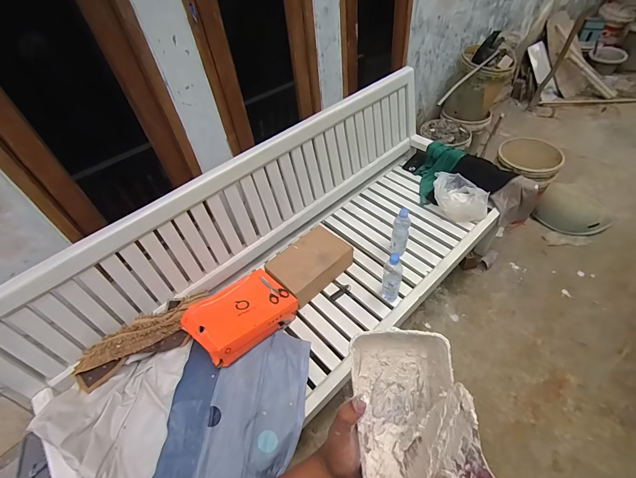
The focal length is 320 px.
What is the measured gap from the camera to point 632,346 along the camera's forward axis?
1540 mm

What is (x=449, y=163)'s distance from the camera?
171.8 centimetres

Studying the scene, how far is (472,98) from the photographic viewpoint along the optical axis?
2172 mm

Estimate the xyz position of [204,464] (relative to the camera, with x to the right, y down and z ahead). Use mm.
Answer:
(-320, 633, 904)

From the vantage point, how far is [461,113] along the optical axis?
7.534 ft

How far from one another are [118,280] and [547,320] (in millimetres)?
1967

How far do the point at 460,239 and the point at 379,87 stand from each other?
0.815 m

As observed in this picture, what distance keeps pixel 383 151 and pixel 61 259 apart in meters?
1.468

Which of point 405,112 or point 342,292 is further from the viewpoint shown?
point 405,112

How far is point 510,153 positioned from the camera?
74.35 inches

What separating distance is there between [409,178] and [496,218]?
50.8 cm

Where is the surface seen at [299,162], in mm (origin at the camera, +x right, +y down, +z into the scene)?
(-79, -325, 1378)

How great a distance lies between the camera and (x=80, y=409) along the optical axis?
99.5 cm

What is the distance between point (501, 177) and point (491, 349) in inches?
32.32

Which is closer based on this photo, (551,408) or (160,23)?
(160,23)

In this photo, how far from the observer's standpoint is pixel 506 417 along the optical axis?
1335 mm

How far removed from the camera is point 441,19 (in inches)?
76.09

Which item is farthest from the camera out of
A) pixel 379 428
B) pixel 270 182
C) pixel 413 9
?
pixel 413 9

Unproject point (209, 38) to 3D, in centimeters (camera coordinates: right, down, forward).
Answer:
(-37.0, -68.7, 110.3)

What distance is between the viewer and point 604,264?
1843 mm

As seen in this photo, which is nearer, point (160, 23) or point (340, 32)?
point (160, 23)

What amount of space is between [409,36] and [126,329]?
6.434 feet

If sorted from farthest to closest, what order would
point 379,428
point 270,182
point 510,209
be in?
point 510,209 > point 270,182 > point 379,428
